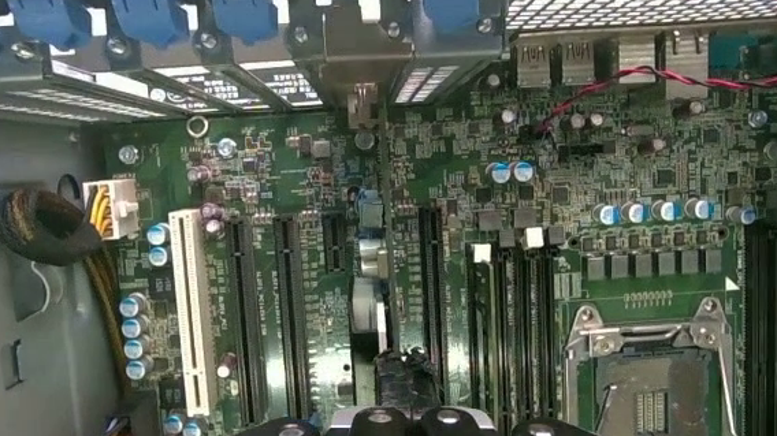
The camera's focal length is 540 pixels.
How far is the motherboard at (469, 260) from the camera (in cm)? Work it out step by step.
Real size ~ 27.9 cm
Opposite edges: (114, 243), (756, 274)
Size in the image = sqrt((756 - 114)**2 + (274 - 243)**2) = 643 px
Depth = focal length * real size / size in the image = 540 * 27.9 / 643 = 23.4 cm
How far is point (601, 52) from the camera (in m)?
0.212
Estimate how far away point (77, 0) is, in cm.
10.9
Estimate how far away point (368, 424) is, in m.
0.106
